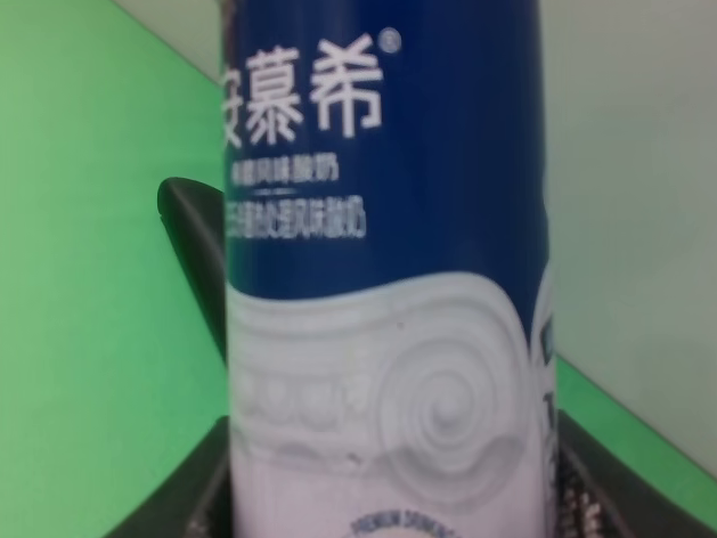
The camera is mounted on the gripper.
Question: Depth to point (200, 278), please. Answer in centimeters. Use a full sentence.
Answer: Point (200, 278) has a depth from the camera of 47.3 cm.

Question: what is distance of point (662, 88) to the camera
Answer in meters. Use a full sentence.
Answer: Seen from the camera, point (662, 88) lies at a depth of 0.404 m.

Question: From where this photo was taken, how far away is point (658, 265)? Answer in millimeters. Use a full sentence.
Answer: The distance between the lens and point (658, 265) is 447 mm.

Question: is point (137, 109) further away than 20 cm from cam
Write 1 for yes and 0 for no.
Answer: 1

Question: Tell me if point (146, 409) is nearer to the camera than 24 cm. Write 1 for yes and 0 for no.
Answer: 0

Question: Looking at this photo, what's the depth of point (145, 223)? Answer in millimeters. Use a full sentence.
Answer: The camera sees point (145, 223) at a depth of 512 mm.

